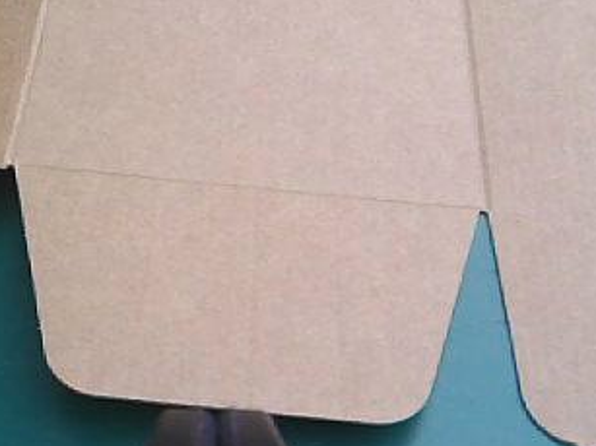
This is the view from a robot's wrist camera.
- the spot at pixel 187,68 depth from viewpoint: 36.1 cm.
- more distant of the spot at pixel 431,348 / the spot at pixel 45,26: The spot at pixel 45,26.
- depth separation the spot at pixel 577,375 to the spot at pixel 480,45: 7.8 cm.
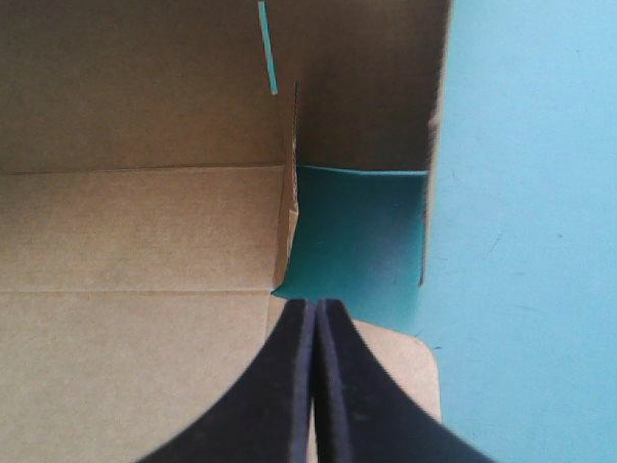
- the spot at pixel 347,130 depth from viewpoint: 32.2 cm.
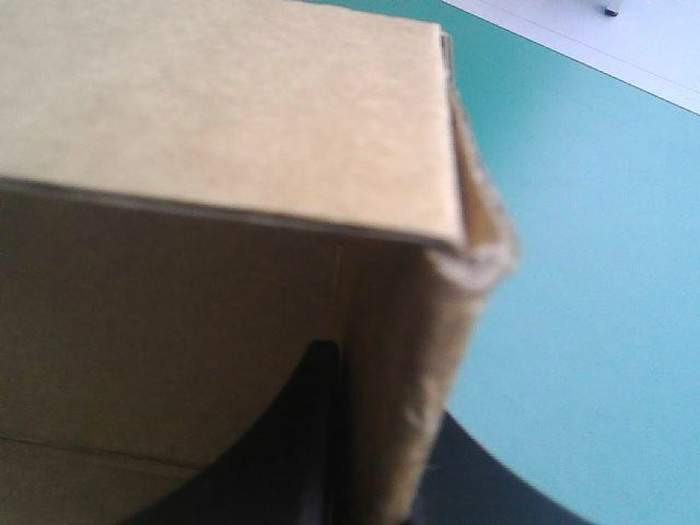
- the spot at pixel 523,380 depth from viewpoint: 26.6 cm.
